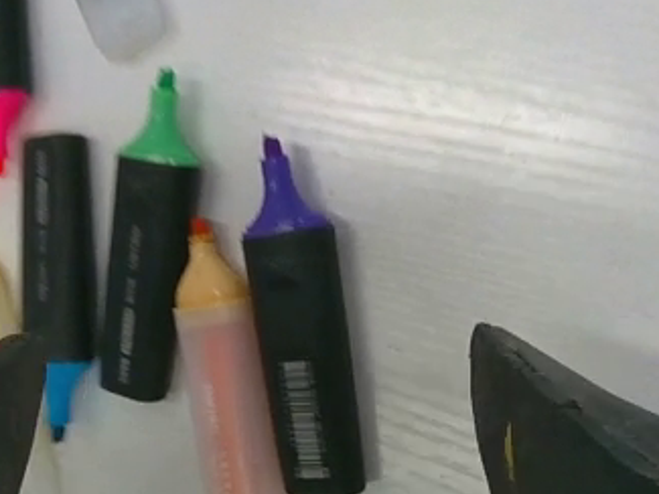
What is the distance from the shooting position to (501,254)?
207mm

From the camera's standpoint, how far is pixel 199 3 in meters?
0.240

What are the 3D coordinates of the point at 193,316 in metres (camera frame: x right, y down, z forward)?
(-0.039, 0.020, 0.228)

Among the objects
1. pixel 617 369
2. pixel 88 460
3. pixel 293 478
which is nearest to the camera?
pixel 617 369

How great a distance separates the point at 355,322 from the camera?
0.223 meters

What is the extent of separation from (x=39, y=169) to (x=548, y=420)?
192 mm

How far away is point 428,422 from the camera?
216 mm

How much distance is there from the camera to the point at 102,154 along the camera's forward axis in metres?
0.255

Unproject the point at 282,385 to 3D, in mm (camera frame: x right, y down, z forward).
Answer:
(-13, 37, 216)

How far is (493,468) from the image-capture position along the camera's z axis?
137 mm

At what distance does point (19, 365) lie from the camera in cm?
13.6

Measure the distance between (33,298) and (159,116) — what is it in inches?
2.84

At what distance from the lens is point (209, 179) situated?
24.0cm

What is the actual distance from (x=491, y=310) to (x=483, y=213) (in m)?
0.025

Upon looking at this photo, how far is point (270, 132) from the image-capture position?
0.232m

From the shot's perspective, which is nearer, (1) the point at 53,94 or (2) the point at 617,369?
(2) the point at 617,369

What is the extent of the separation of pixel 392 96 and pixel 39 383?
120 mm

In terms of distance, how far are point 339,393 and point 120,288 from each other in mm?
75

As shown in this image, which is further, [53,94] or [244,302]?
[53,94]

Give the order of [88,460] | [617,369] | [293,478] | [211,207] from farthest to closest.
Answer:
[88,460] → [211,207] → [293,478] → [617,369]

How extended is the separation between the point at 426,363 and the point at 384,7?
3.81 inches

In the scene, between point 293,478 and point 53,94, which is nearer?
point 293,478

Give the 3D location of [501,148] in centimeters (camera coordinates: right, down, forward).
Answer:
(4.4, -2.5, 20.7)
